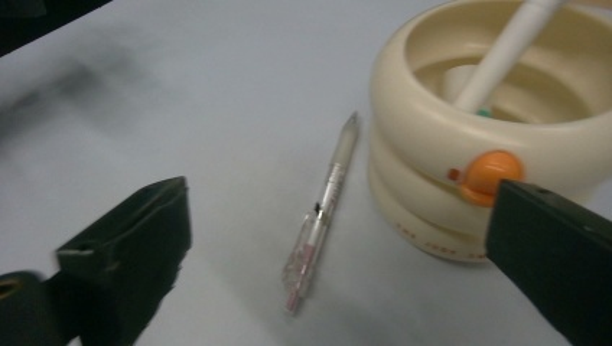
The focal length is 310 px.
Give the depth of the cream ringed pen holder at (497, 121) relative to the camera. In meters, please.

Its depth is about 0.098 m.

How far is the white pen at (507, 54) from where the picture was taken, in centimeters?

Roughly 13.4 cm.

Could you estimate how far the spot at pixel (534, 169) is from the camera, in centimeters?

It's 9.6 cm away.

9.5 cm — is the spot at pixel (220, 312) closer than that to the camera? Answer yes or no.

No.

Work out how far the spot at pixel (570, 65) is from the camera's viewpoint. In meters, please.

I'd say 0.137 m.

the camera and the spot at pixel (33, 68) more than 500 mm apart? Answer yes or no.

No.

